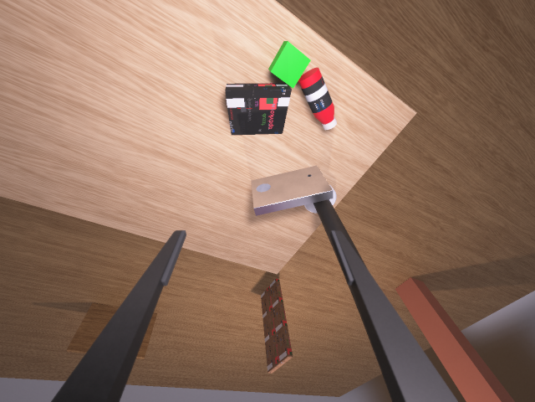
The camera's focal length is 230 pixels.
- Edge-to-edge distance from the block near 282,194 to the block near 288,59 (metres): 0.196
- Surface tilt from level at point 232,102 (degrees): 35
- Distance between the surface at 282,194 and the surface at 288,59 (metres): 0.255
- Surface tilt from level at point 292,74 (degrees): 0
